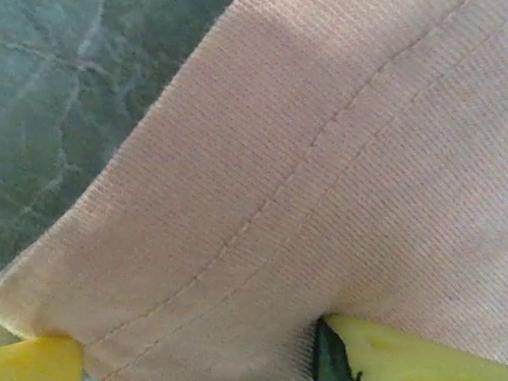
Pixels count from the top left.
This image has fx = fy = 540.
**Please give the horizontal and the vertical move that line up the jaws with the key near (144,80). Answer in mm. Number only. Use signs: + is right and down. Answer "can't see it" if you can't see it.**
can't see it

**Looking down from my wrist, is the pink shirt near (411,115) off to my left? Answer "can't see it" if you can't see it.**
no

